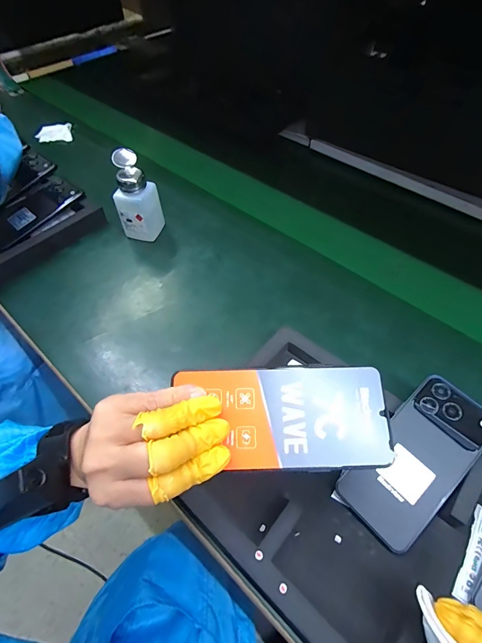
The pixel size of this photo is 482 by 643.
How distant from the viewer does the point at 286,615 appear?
0.830 feet

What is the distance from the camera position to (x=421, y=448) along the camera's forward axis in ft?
1.045

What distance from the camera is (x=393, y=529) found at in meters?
0.293

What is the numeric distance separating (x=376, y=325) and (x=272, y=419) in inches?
10.86

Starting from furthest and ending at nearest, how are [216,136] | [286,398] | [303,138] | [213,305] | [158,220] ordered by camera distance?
[216,136], [303,138], [158,220], [213,305], [286,398]

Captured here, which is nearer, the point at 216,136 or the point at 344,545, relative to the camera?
the point at 344,545

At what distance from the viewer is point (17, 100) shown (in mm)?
831

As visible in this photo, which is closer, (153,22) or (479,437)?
(479,437)

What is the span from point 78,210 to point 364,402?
0.526m

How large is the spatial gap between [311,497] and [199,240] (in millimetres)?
405

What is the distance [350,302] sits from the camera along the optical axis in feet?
1.536

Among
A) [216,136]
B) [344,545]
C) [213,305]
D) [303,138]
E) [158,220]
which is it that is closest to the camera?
[344,545]

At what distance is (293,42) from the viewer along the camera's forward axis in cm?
89.2

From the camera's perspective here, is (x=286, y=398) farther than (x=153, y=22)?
No

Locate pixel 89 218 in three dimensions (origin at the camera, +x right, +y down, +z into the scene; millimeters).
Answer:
(-252, -172, 542)

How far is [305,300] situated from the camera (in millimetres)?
462

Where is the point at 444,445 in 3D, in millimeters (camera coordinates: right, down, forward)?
(197, 120, 315)

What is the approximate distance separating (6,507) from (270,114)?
3.642 feet

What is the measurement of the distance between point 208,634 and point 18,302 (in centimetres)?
47.5

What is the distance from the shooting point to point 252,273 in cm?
48.9

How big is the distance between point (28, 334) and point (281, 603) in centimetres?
42.5

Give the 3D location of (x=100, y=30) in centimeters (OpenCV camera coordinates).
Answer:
(-43.7, -90.5, 101.1)

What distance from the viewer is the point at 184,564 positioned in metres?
0.427
